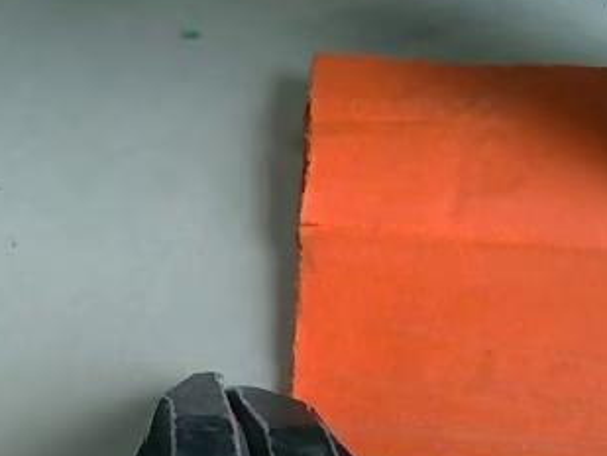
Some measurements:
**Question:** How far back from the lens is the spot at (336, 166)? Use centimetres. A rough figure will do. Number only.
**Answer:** 13

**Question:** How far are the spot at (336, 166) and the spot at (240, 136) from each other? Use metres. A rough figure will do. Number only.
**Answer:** 0.02

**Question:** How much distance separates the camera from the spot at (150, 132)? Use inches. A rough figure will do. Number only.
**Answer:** 5

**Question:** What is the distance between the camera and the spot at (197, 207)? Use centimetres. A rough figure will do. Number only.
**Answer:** 13

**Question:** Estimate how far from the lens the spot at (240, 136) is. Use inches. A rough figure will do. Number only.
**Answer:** 5

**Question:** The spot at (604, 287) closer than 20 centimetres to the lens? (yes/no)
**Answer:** yes

